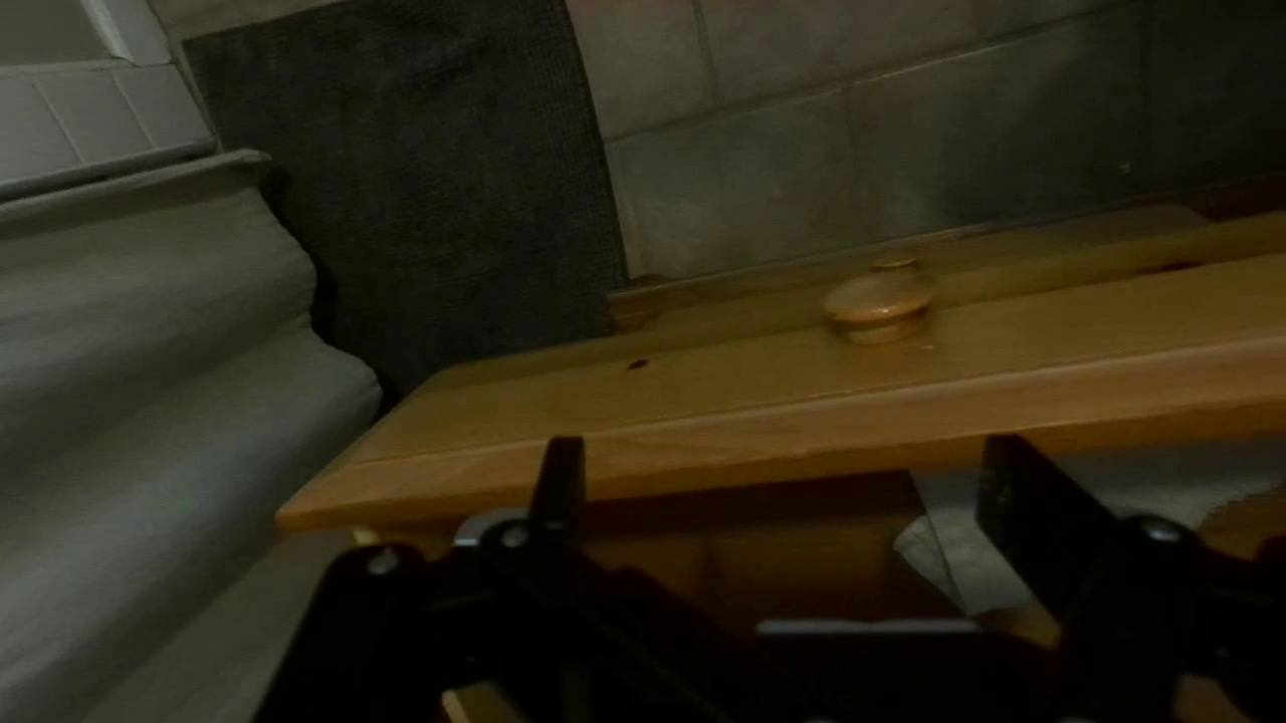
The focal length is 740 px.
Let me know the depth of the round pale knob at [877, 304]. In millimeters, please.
282
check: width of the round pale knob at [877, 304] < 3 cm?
no
